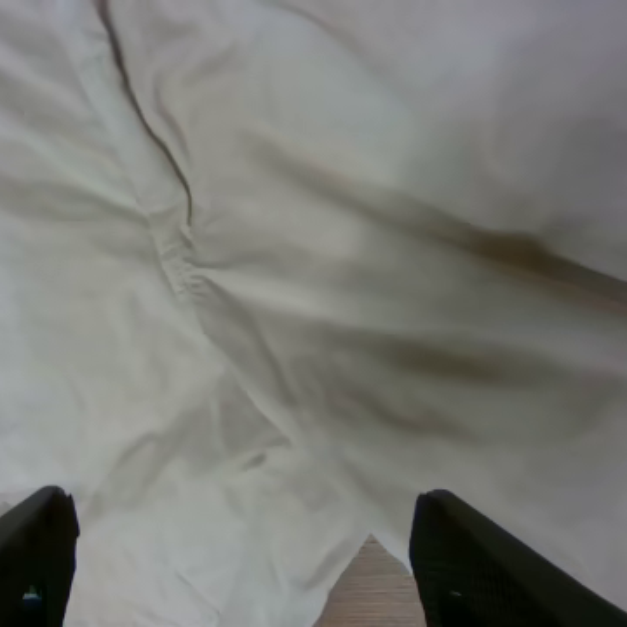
forward reach from the jaw tips to the beige cloth at column 298, row 262 (mm): 161
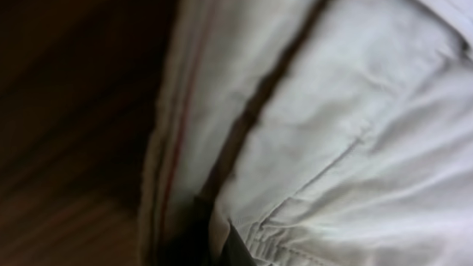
forward reach from the jaw tips to the beige fabric at column 352, row 154 (mm): 26
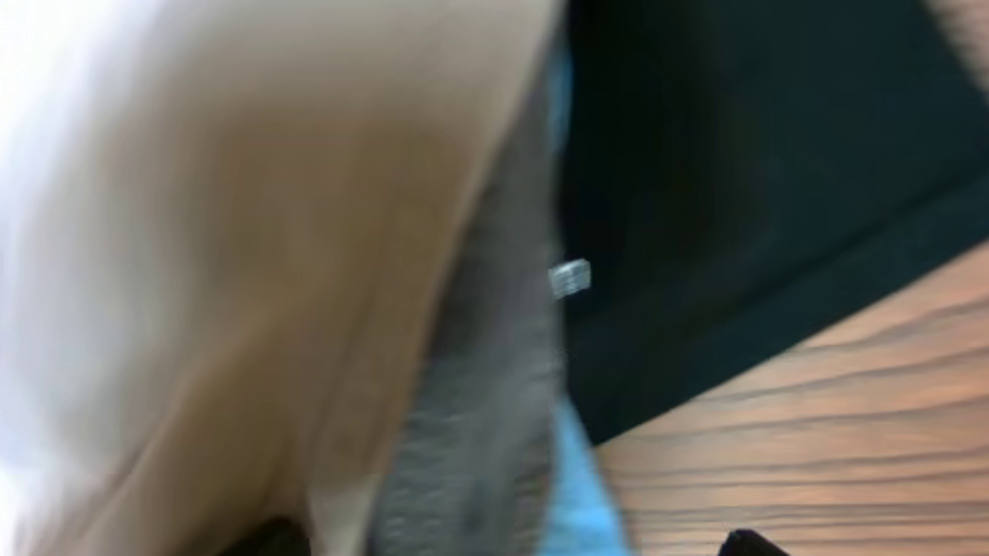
forward reach from the jaw tips to the black garment at column 752, row 184 (mm): 80
